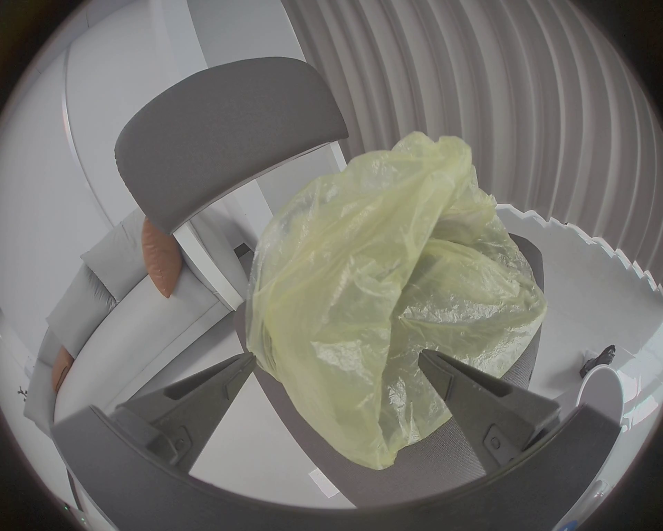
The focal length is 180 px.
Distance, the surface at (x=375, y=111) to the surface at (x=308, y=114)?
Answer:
136.1 cm.
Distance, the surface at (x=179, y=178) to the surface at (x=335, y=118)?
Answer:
29.0 cm.
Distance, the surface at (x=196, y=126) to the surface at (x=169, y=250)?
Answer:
53.6 cm.
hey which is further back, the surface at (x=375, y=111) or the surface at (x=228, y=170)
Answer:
The surface at (x=375, y=111).
